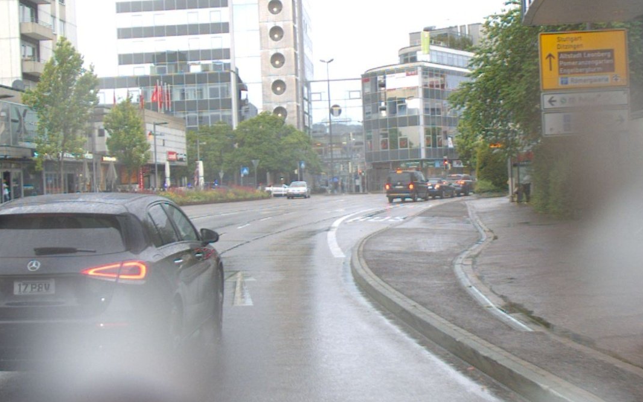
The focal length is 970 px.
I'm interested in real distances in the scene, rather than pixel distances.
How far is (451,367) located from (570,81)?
21.0m

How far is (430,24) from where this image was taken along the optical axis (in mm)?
27996

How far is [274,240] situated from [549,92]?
8.96 metres

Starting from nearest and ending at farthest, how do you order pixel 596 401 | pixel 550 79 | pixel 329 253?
pixel 596 401
pixel 329 253
pixel 550 79

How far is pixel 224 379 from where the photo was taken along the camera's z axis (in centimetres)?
771

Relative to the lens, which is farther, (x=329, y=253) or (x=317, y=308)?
(x=329, y=253)

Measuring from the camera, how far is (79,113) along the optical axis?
214 feet

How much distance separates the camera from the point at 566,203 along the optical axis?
31483 millimetres

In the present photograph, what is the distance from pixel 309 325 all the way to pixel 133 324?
4.09m

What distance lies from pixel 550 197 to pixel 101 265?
100.0 ft

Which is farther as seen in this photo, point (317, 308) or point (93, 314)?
point (317, 308)

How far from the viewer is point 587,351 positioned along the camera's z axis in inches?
310

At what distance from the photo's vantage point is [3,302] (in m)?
6.46

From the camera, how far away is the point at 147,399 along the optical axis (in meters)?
6.65

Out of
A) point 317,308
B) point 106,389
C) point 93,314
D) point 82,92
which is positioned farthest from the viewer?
point 82,92

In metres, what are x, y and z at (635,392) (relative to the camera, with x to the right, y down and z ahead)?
(2.02, 1.17, 6.25)

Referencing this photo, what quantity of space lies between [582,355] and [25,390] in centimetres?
418

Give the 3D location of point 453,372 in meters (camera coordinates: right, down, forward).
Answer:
(1.07, 1.32, 7.90)

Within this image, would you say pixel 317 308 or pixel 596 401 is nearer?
pixel 596 401

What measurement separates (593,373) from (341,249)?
48.7 feet

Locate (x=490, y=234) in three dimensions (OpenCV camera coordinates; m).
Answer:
(4.27, 0.80, 24.49)

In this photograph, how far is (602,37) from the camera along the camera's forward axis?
1083 inches

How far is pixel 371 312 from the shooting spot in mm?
11151
